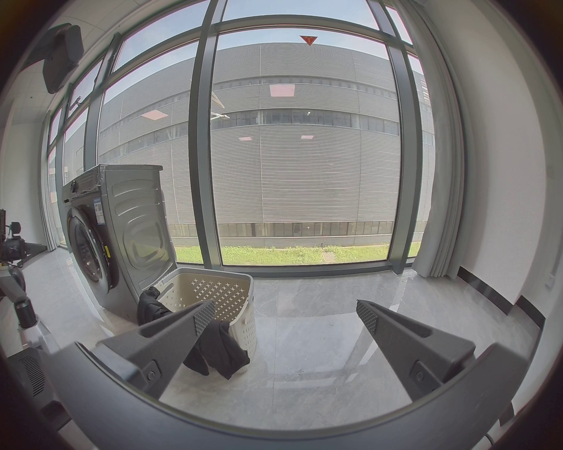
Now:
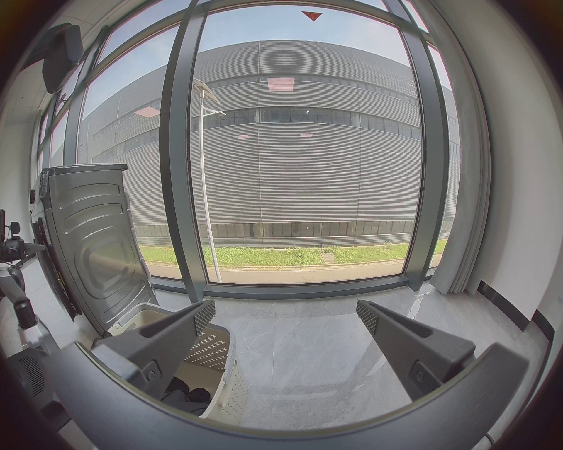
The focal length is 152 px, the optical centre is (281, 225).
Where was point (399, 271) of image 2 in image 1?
[384, 257]
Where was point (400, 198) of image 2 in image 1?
[380, 194]
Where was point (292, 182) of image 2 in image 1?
[291, 183]
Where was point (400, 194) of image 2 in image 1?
[380, 191]
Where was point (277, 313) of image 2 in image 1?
[280, 287]
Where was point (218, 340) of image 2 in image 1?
[239, 289]
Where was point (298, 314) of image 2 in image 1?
[297, 288]
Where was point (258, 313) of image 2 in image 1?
[264, 287]
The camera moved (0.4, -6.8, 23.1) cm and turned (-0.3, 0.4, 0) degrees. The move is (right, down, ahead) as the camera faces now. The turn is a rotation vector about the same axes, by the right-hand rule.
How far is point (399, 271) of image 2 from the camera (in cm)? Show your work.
In image 1: (384, 257)
Lens distortion: too large to triangulate
Depth ≈ 95.5 cm
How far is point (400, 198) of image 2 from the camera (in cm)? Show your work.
In image 1: (380, 194)
Lens distortion: too large to triangulate
Depth ≈ 79.7 cm
